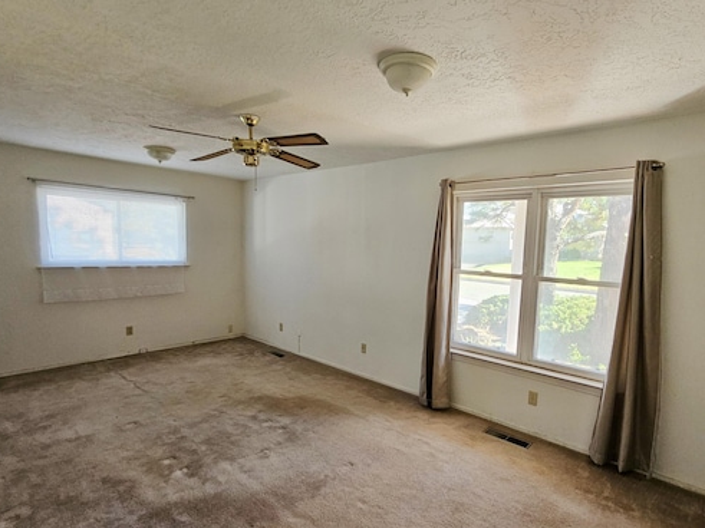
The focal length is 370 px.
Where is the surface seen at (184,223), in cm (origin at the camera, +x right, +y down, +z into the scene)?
(-226, -55, 543)

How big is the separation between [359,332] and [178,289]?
2.73 m

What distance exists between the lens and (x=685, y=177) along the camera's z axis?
2151mm

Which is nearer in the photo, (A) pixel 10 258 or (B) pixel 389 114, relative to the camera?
(B) pixel 389 114

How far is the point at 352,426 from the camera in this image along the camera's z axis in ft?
9.96

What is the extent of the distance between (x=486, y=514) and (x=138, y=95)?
129 inches

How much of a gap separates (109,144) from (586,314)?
459 centimetres

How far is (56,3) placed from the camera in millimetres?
1591

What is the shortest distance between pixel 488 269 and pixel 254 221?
3.74 m

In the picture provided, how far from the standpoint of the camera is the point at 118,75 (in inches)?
88.3

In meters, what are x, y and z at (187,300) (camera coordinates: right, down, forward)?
(-2.27, 0.53, 5.50)

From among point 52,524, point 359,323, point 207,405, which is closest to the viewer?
point 52,524

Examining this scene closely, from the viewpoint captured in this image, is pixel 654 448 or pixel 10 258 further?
pixel 10 258

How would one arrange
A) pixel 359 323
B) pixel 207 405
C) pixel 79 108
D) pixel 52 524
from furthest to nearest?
pixel 359 323 → pixel 207 405 → pixel 79 108 → pixel 52 524

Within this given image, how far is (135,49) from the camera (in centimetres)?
192

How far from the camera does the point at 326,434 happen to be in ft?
9.62

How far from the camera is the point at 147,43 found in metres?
1.85

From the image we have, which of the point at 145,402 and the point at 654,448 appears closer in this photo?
the point at 654,448

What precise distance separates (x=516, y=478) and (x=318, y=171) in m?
3.86

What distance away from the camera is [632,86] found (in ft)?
6.07

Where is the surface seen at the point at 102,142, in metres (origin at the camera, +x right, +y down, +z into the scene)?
(-2.34, -1.14, 3.88)

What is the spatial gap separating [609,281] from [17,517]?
386cm

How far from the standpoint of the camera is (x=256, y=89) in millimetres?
2287
